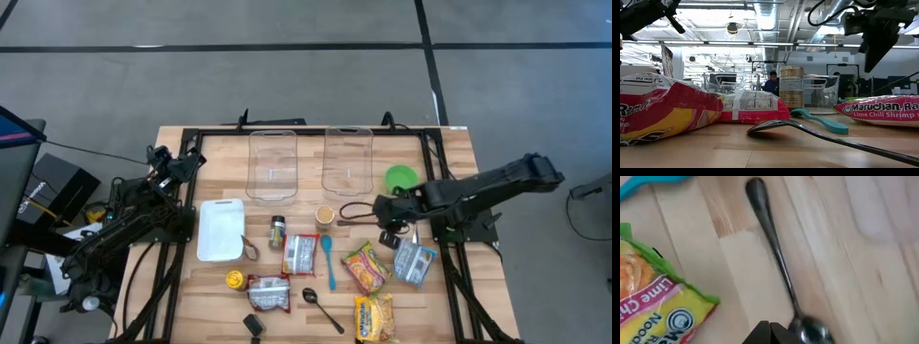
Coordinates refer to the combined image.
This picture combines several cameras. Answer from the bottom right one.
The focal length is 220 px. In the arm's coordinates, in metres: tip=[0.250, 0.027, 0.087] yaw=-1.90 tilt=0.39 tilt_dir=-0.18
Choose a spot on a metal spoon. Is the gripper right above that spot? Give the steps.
Metal spoon: pixel (785, 272)
Going straight down, the gripper lands at: (767, 314)
Offset right in the image ≈ 0.017 m
Offset up in the image ≈ 0.041 m
Image right, in the arm's axes = (cos(yaw), sin(yaw)) = (cos(-1.90), sin(-1.90)) = (-0.323, -0.946)
Image up, in the arm's axes = (-sin(yaw), cos(yaw)) = (0.946, -0.323)
Move = offset right × image right + offset up × image up = 0.017 × (-0.323, -0.946) + 0.041 × (0.946, -0.323) = (0.033, -0.029) m
Target = tip + move = (0.250, 0.027) + (0.033, -0.029) = (0.283, -0.002) m
Length of the move = √(0.033² + (-0.029)²) = 0.044 m
Lined up (within 0.02 m)? 0.044 ≥ 0.02, so no
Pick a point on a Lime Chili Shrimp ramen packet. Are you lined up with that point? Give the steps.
Lime Chili Shrimp ramen packet: pixel (628, 326)
Going straight down, the gripper lands at: (767, 314)
Offset right in the image ≈ -0.112 m
Offset up in the image ≈ -0.007 m
Image right, in the arm's axes = (cos(yaw), sin(yaw)) = (cos(-1.90), sin(-1.90)) = (-0.323, -0.946)
Image up, in the arm's axes = (-sin(yaw), cos(yaw)) = (0.946, -0.323)
Move = offset right × image right + offset up × image up = -0.112 × (-0.323, -0.946) + (-0.007) × (0.946, -0.323) = (0.030, 0.108) m
Target = tip + move = (0.250, 0.027) + (0.030, 0.108) = (0.280, 0.135) m
Length of the move = √(0.030² + 0.108²) = 0.112 m
Lined up (within 0.02 m)? 0.112 ≥ 0.02, so no
